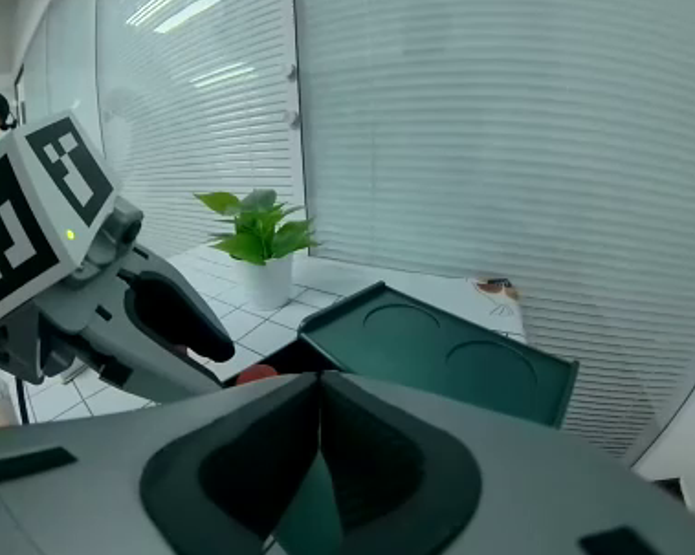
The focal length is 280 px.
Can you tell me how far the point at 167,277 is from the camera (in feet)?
0.60

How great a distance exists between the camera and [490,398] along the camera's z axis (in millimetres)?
218

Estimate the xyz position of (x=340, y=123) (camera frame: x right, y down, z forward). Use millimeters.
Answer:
(-11, -328, 534)

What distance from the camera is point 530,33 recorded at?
1.096ft

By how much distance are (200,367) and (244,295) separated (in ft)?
1.17

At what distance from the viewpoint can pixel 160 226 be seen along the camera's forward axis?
3.018 feet

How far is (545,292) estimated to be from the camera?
52.0 cm

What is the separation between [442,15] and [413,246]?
0.47 m

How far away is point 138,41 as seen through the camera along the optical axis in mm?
613

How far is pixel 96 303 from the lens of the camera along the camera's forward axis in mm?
113

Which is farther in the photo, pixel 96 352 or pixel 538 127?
pixel 538 127

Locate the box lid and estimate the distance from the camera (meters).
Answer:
(448, 359), 0.263 meters

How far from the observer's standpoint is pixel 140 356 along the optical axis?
12.3 centimetres

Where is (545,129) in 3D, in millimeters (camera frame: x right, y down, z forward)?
(364, -252, 402)

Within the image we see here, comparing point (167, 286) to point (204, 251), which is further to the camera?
point (204, 251)

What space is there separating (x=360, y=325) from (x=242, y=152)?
1.908 ft

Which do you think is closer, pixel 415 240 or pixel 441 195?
pixel 441 195

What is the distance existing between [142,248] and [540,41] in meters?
0.66
